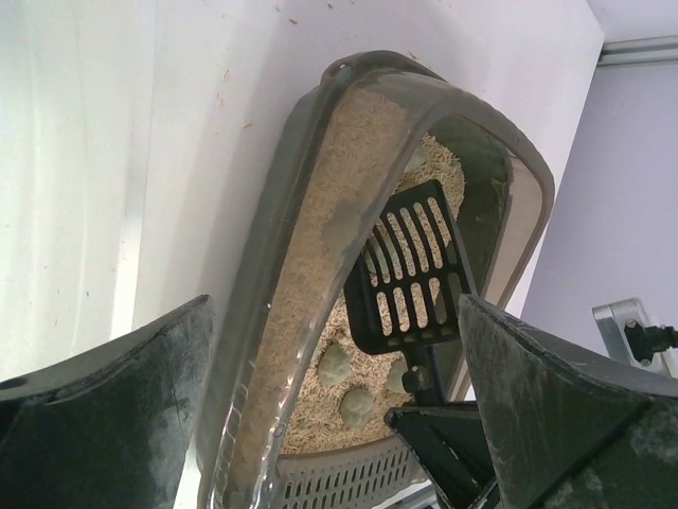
How much more must the gripper move forward for its fingers to be level with the litter box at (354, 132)?
=> 12cm
Fingertips: closer than 10cm to the black slotted scoop? Return a boolean.
=> False
What is the lateral distance, with direction, from the gripper tips to the litter box?
=> 1cm right
